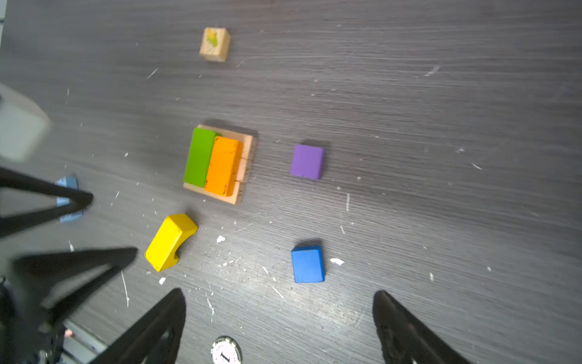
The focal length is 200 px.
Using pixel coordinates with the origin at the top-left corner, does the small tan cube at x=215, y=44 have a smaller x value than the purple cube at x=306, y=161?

yes

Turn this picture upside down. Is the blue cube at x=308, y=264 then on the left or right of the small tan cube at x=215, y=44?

left

